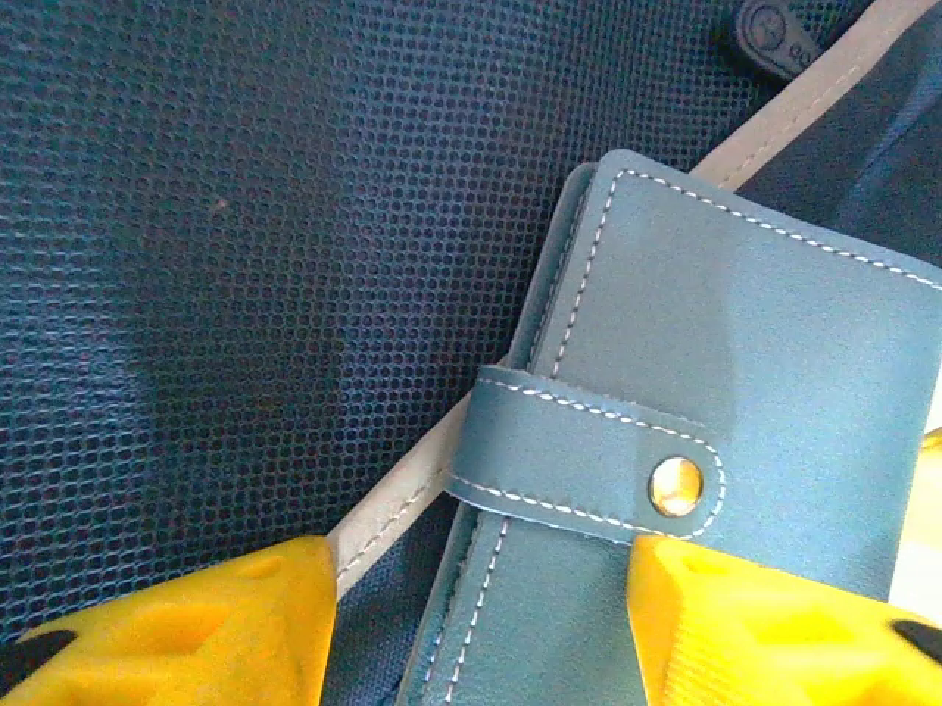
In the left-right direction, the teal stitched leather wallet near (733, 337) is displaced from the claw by 43 mm right.
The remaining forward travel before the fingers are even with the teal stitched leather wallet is 22 mm.
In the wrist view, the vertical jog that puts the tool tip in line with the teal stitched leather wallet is 31 mm up.
